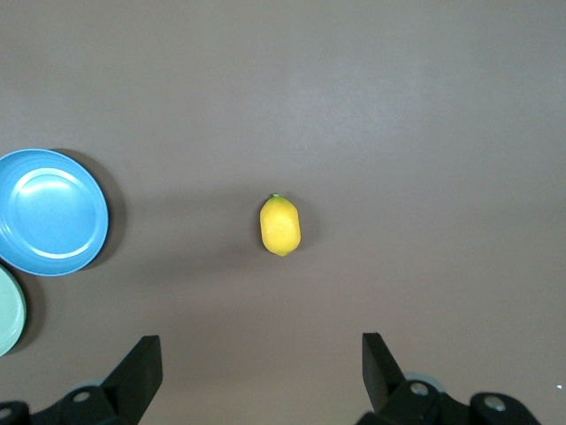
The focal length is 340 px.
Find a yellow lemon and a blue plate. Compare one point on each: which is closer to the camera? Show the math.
Yellow lemon: at (280, 226), depth: about 48.0 cm
Blue plate: at (52, 213), depth: about 53.1 cm
Comparison: 48.0 < 53.1
Closer to the camera: yellow lemon
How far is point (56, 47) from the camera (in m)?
0.494
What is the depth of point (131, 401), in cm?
11.9
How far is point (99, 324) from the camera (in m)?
0.577
